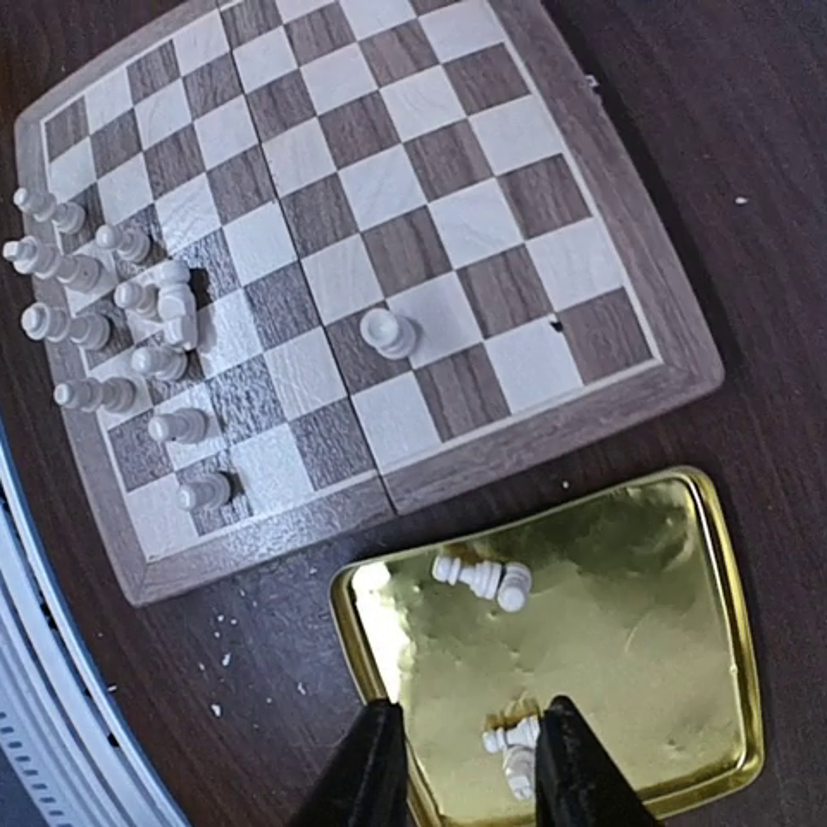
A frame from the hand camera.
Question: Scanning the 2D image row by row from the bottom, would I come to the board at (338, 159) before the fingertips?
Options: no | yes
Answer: no

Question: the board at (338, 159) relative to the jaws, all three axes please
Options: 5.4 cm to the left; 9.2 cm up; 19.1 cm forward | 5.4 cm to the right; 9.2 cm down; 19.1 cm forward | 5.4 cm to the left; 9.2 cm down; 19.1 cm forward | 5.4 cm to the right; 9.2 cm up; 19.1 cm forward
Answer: 5.4 cm to the left; 9.2 cm up; 19.1 cm forward

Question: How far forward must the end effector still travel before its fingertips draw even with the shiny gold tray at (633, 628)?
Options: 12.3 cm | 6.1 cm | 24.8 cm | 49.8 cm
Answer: 12.3 cm

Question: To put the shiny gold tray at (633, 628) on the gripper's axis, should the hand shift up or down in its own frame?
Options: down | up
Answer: down

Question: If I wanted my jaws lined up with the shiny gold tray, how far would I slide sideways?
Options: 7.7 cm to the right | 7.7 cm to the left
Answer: 7.7 cm to the right

